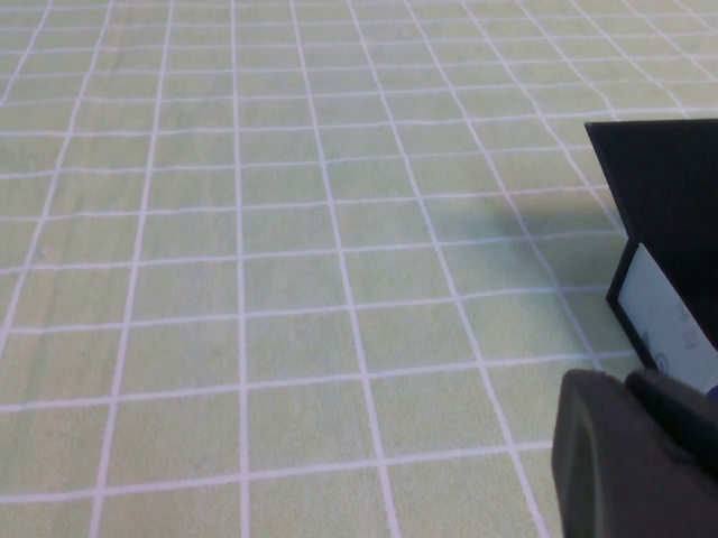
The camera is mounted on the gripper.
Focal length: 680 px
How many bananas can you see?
None
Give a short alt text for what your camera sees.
Dark object at the edge of a mostly empty surface
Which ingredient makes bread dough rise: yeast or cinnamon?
Yeast
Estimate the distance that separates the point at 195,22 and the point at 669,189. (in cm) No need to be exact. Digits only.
37
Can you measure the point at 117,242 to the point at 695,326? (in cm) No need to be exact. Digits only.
25
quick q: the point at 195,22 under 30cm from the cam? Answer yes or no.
no
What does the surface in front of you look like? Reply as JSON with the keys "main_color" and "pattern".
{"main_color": "pale green", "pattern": "grid of light lines"}
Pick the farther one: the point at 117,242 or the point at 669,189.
point at 117,242
